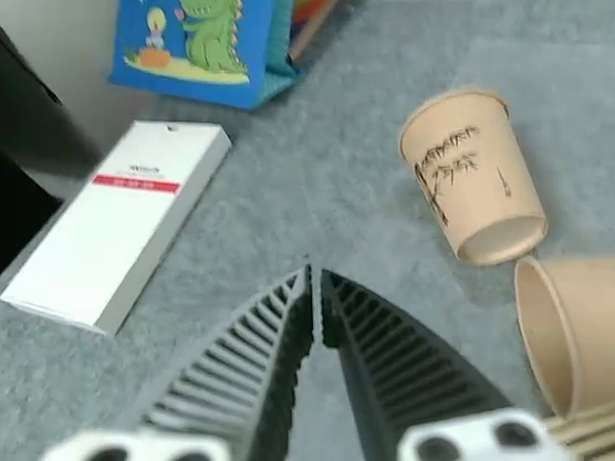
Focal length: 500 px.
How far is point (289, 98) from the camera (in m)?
0.459
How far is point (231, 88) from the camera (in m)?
0.437
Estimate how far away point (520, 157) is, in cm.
28.5
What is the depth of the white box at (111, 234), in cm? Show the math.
Actual span ≈ 18.5 cm
Endpoints: (55, 317), (189, 122)
Apparent span = sqrt((189 - 55)^2 + (317 - 122)^2) = 237 px
Depth = focal length * actual span / apparent span = 500 * 18.5 / 237 = 39.0 cm
